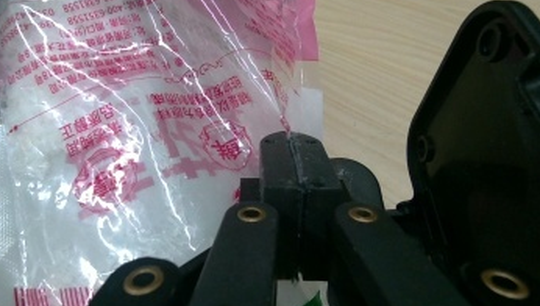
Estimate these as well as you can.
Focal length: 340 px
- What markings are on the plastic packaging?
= Pinkish-red printed characters.
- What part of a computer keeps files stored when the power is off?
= The hard drive or SSD.
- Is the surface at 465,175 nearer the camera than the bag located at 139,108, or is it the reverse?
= surface at 465,175
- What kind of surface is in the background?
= A light wood-grain surface.
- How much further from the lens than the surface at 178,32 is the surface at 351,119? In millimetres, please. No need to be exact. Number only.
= 136
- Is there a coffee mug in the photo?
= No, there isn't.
